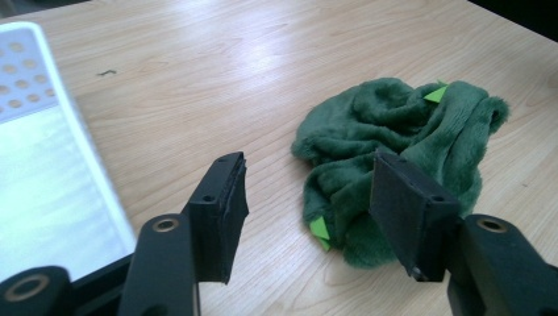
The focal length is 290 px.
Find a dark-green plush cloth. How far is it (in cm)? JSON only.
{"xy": [380, 115], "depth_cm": 21.5}
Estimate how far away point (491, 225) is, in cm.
6.5
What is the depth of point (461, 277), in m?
0.065
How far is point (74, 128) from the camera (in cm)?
16.5
